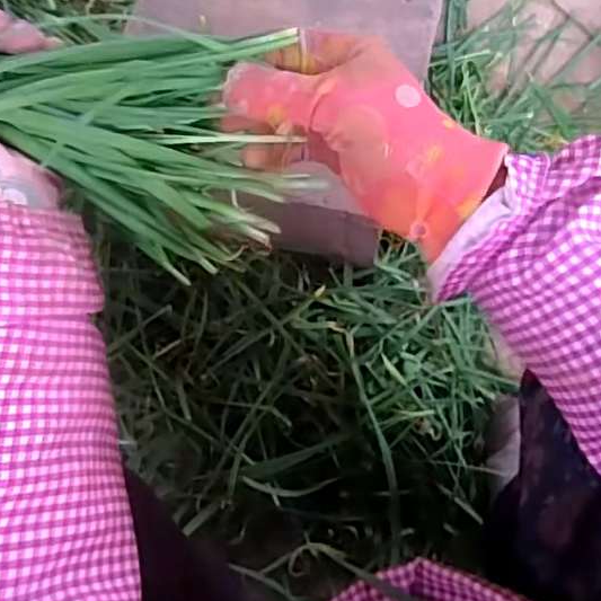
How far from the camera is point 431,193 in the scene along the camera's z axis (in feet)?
0.936

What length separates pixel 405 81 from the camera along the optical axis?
28.5 cm

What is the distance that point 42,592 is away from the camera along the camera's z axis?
283mm

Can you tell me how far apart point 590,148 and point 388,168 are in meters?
0.091

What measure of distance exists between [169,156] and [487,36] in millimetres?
658

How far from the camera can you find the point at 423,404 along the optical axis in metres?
0.660

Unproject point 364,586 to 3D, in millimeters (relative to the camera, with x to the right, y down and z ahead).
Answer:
(36, 163, 403)

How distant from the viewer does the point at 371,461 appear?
0.653 metres

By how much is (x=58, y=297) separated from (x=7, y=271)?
0.026 metres

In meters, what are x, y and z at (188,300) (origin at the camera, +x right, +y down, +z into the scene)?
(-0.120, -0.004, 0.688)

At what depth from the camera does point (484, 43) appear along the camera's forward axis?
0.819m

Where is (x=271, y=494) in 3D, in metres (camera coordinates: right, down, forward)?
(-0.029, 0.179, 0.644)

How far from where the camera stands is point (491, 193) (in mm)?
277

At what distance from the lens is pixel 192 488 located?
65.3 cm

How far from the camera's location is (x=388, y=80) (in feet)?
0.928

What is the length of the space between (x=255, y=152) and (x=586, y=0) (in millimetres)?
750
